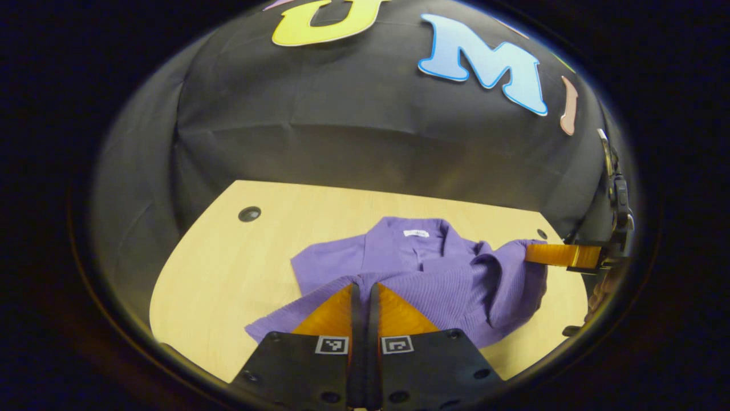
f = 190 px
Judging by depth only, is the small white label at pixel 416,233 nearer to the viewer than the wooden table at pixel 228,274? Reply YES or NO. NO.
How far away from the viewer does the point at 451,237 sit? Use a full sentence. Relative to the camera, the point at 451,237 sits at a depth of 32.7 centimeters.
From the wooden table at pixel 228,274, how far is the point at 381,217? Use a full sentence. The segment joining the wooden table at pixel 228,274 and the point at 381,217 has a length of 34.7 centimeters.
